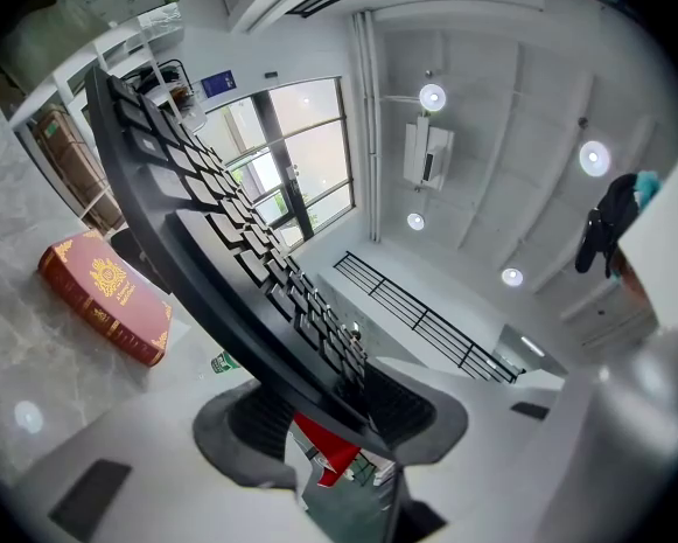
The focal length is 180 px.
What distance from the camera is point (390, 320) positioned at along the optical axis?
14.107 ft

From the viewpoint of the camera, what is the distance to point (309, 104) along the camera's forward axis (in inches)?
105.78

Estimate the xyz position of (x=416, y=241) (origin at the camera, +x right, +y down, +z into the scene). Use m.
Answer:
(2.562, -0.999, 5.613)

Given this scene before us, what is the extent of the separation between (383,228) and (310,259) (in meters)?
2.88

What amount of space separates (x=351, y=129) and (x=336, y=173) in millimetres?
1179

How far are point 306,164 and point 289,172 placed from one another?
1.503ft

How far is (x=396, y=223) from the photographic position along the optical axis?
225.60 inches

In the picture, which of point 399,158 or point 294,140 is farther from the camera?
point 399,158

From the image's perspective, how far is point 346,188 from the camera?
4.82 meters

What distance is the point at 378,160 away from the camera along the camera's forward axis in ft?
12.99

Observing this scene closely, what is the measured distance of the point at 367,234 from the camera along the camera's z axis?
602.8 centimetres

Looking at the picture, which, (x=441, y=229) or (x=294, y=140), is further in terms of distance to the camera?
(x=441, y=229)

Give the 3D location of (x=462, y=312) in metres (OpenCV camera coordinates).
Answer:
(3.271, 1.080, 4.141)

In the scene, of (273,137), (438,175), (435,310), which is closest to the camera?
(273,137)

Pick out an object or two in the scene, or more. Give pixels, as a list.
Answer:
- keyboard (222,228)
- red book (104,299)

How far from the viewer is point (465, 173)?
326.3cm

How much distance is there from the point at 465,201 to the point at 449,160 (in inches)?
44.80

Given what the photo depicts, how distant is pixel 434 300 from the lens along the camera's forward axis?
4435 mm
